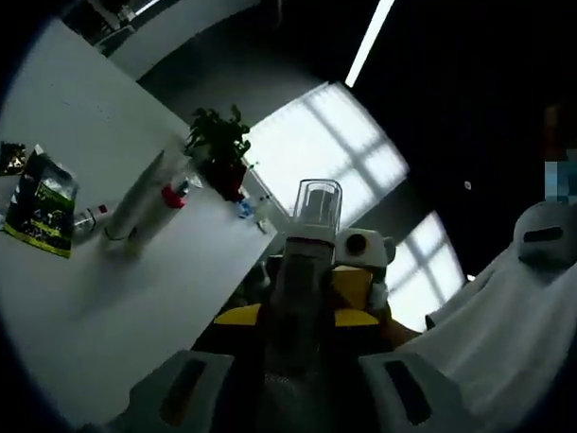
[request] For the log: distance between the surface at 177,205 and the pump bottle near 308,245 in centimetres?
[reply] 22.9 centimetres
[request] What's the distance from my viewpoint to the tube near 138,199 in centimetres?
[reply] 18.7 centimetres
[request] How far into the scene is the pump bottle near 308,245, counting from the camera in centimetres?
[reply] 10.2 centimetres
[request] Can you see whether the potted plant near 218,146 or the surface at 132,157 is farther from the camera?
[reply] The potted plant near 218,146
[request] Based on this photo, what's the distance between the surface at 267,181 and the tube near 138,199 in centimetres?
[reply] 236.4 centimetres
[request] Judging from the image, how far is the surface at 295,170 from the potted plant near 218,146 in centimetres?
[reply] 168.4 centimetres
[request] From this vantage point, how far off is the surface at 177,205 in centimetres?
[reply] 25.4 centimetres
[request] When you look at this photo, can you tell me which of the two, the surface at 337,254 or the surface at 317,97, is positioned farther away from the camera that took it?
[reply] The surface at 317,97
